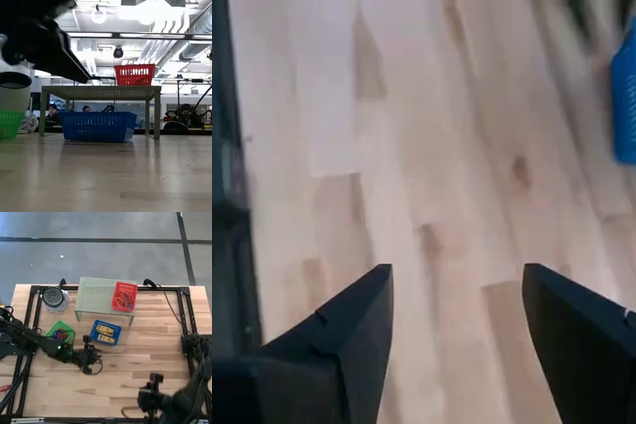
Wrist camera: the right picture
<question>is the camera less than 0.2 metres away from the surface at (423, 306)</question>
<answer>No</answer>
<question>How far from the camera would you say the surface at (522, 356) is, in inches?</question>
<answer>13.0 inches</answer>
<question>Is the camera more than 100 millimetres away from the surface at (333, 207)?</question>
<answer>Yes</answer>
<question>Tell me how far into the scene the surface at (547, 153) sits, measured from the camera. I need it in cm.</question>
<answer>38.7 centimetres</answer>
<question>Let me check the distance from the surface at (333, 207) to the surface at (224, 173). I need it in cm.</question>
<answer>9.2 centimetres</answer>
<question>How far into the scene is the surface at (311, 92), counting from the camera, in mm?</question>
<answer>354 millimetres</answer>
